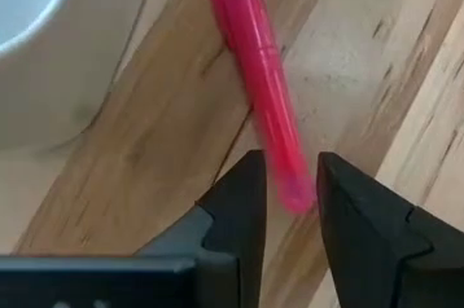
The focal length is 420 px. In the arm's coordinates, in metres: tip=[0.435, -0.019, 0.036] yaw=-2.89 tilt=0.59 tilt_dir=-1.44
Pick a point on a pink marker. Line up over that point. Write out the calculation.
Pink marker: at (255, 58)
Spot straight below the gripper: (288, 177)
Offset right in the image ≈ -0.010 m
Offset up in the image ≈ 0.036 m
Image right, in the arm's axes = (cos(yaw), sin(yaw)) = (cos(-2.89), sin(-2.89)) = (-0.969, -0.249)
Image up, in the arm's axes = (-sin(yaw), cos(yaw)) = (0.249, -0.969)
Move = offset right * image right + offset up * image up = -0.010 * (-0.969, -0.249) + 0.036 * (0.249, -0.969) = (0.019, -0.032) m
New position = tip + move = (0.435, -0.019) + (0.019, -0.032) = (0.454, -0.051) m
Length of the move = sqrt(0.019^2 + (-0.032)^2) = 0.037 m
Lined up to begin with (within 0.02 m)? 0.037 >= 0.02, so no
